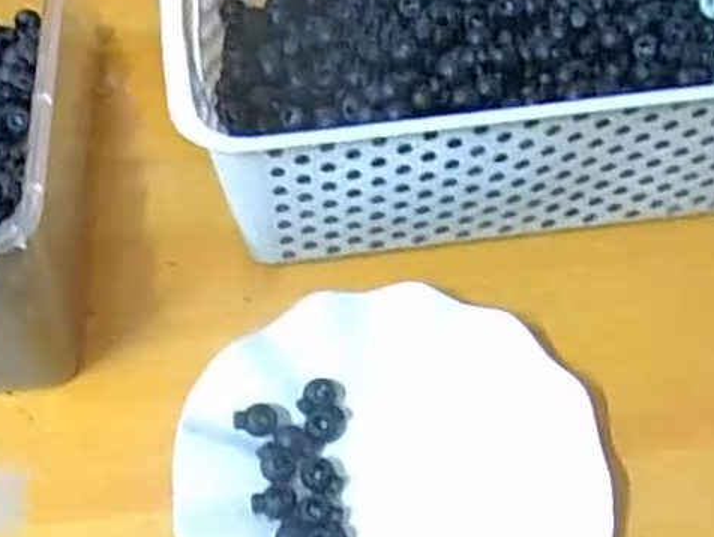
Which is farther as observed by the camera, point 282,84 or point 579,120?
point 282,84

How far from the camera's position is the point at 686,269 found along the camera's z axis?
0.50 metres

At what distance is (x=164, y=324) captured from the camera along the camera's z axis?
1.674 ft

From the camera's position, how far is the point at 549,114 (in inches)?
17.20

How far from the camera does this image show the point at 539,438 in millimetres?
444

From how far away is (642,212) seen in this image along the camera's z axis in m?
0.52

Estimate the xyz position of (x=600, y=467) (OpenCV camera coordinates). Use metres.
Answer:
(0.105, 0.086, 0.426)

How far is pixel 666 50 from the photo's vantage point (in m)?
0.53

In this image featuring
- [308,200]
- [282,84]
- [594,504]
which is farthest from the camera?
[282,84]

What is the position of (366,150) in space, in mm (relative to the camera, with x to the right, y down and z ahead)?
(4, -51, 438)

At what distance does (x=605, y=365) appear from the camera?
19.27 inches

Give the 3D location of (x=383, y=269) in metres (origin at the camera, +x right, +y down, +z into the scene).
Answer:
(0.014, 0.001, 0.533)

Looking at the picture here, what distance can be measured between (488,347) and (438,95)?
4.95 inches

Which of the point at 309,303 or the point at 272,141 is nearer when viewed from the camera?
the point at 272,141

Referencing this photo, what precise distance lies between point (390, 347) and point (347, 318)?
25 millimetres

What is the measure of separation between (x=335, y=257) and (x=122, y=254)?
11.4 cm

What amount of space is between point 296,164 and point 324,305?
75 millimetres

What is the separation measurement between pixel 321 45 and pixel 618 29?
0.16 meters

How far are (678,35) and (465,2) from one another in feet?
0.38

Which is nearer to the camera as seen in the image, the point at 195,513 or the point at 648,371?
the point at 195,513

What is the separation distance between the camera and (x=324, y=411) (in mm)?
459

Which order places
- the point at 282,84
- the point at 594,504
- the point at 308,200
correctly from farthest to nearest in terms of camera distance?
the point at 282,84 > the point at 308,200 > the point at 594,504

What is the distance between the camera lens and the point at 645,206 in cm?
51.1
